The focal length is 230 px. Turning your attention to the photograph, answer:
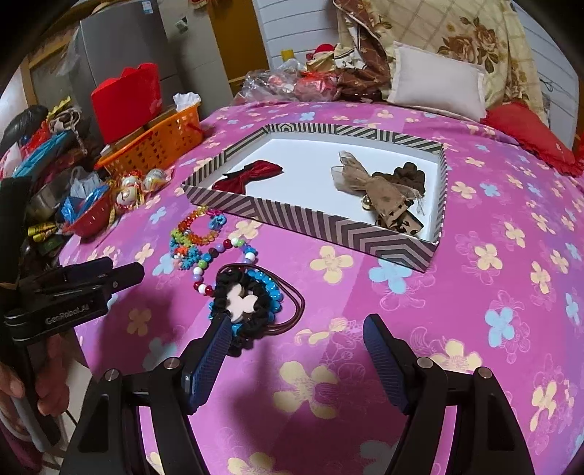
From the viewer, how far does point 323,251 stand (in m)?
0.210

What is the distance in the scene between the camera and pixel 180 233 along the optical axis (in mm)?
250

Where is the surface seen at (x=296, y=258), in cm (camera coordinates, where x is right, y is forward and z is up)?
(0.3, 21.0, 0.1)

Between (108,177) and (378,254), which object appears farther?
(108,177)

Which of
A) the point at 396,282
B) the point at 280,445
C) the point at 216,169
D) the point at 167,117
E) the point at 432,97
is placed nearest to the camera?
the point at 280,445

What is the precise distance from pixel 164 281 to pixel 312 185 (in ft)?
0.712

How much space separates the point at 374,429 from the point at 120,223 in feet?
1.656

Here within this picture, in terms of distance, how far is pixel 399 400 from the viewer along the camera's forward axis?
0.063 m

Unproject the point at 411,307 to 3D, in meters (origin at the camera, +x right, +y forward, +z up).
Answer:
(0.093, 0.158, -0.038)

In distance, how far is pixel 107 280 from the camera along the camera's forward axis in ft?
0.420

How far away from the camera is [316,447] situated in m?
0.107

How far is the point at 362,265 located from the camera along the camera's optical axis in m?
0.192

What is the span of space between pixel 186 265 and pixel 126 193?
0.294 metres

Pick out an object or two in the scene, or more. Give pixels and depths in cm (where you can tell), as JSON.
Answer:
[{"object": "black scrunchie", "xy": [243, 301], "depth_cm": 17.3}, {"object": "thin brown hair tie", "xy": [292, 311]}, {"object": "dark brown scrunchie", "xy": [411, 175], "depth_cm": 22.6}]

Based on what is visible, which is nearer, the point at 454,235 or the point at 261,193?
the point at 454,235

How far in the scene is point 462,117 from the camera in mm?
521

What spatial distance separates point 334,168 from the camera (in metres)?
0.251

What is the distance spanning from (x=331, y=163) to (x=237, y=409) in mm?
321
